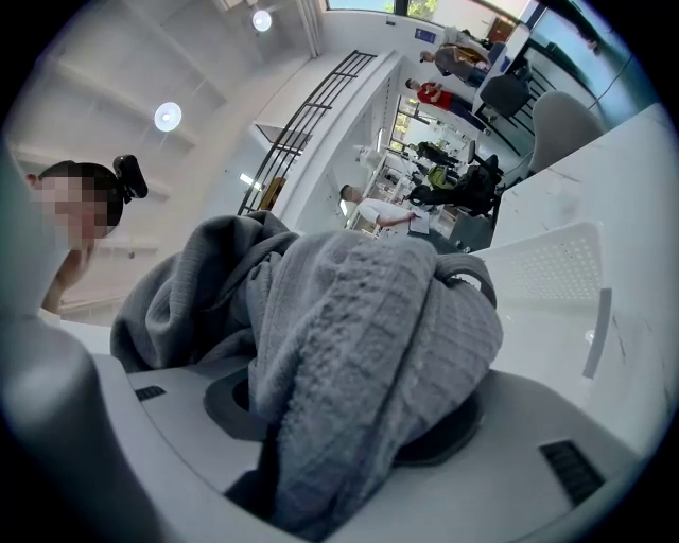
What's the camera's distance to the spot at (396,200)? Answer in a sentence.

In camera coordinates, the spot at (396,200) has a depth of 2.44m.

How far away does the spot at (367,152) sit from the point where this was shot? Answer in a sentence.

In camera coordinates, the spot at (367,152) has a depth of 2.41m.

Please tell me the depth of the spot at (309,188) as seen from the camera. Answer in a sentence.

Seen from the camera, the spot at (309,188) lies at a depth of 2.53m.

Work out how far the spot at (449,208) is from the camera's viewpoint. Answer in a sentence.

From the lens, the spot at (449,208) is about 2.47m away.

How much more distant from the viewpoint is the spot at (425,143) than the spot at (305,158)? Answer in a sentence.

Depth-wise, the spot at (425,143) exceeds the spot at (305,158) by 1.17m.

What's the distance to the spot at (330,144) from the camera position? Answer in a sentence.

The spot at (330,144) is at a depth of 2.40m.

